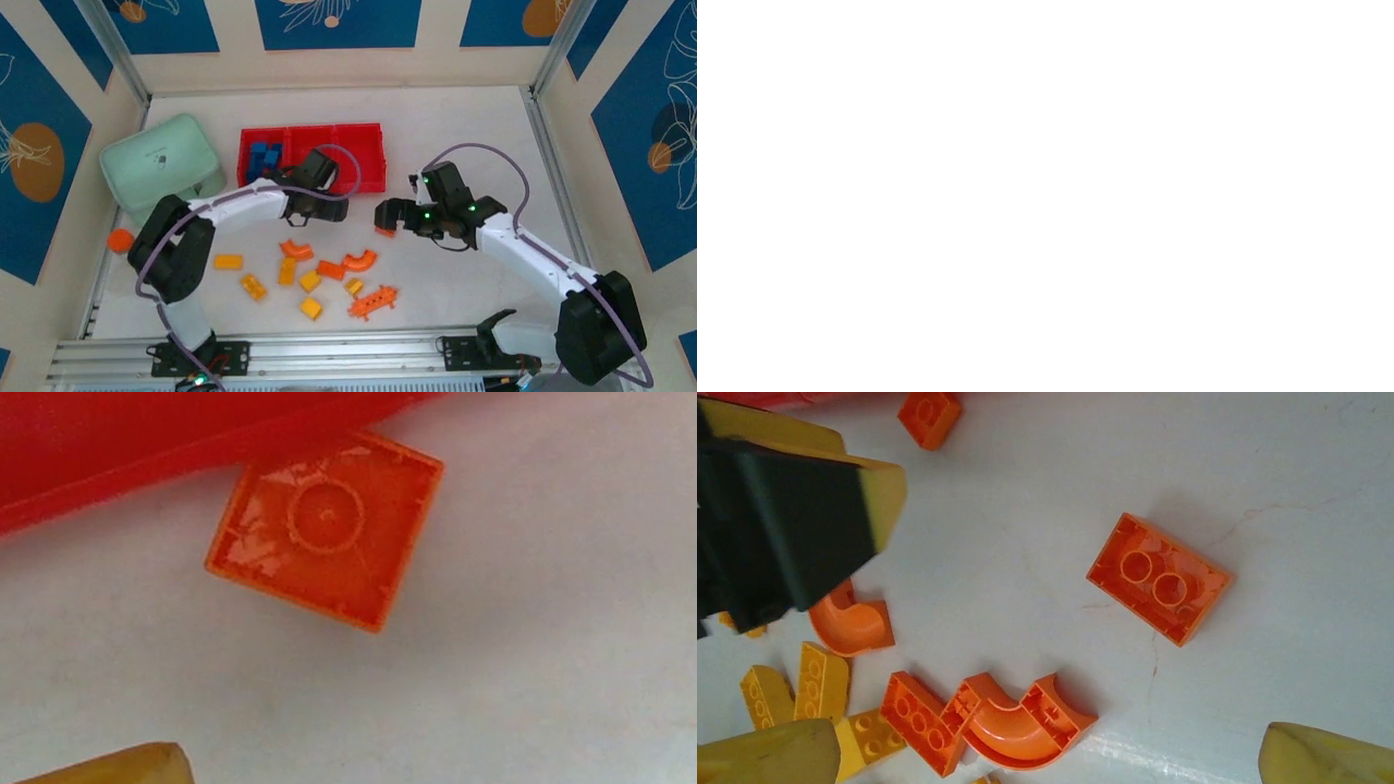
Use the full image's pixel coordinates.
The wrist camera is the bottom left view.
I'm trying to aim at the small square orange brick @ (326, 525) — tell me the sideways and up/down shift. Give it in mm. Left by 22 mm and up by 13 mm
What forward distance along the gripper's pointing direction separates the fingertips from the small square orange brick @ (326, 525)? Give it in mm. 45 mm
